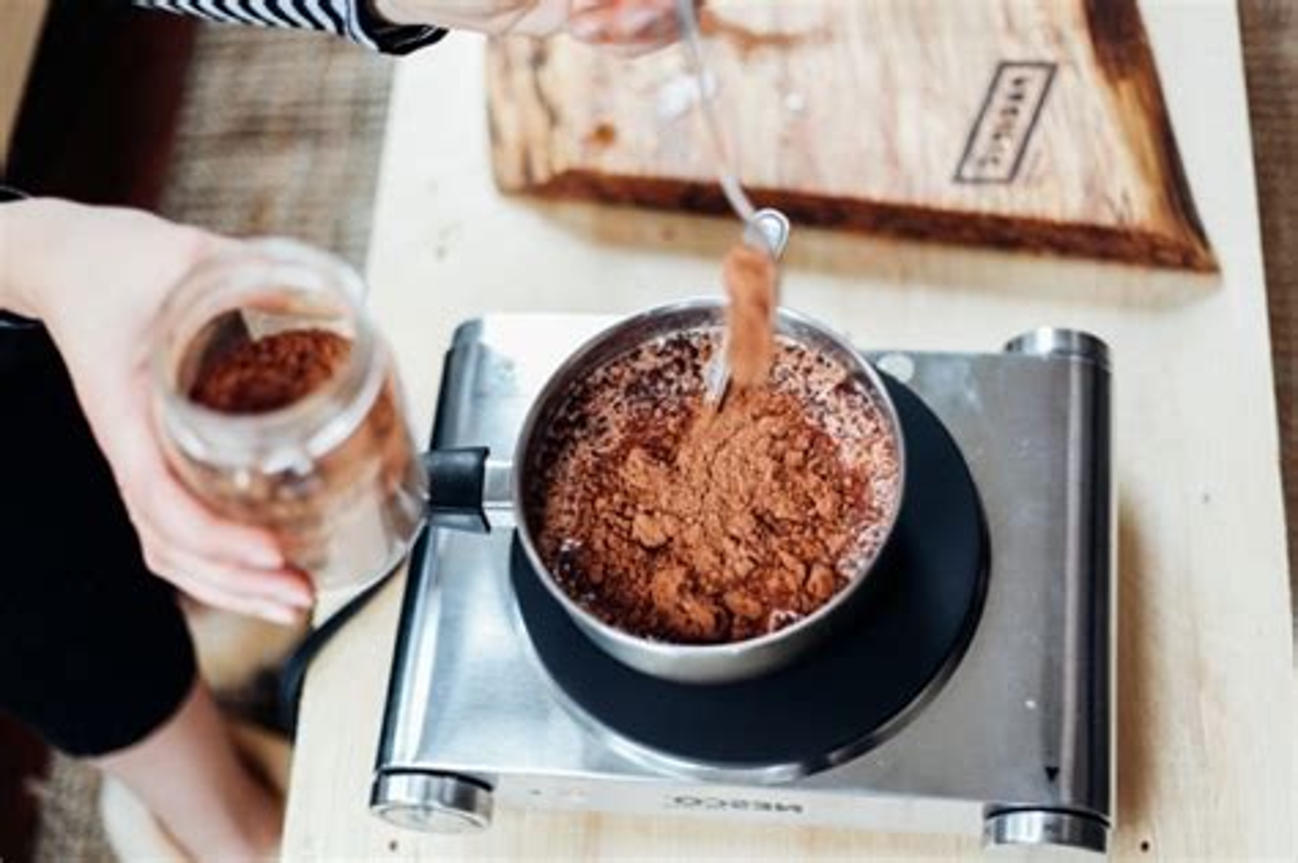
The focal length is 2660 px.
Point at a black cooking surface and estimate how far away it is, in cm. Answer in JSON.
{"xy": [825, 675], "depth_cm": 107.0}
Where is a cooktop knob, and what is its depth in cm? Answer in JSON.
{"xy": [431, 801], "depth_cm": 110.5}
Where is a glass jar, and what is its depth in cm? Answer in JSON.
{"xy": [305, 436], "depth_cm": 94.9}
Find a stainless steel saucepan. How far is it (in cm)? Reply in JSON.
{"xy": [510, 491], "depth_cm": 107.6}
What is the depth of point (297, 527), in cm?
100.3
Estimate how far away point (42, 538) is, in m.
1.30
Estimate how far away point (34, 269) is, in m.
1.12
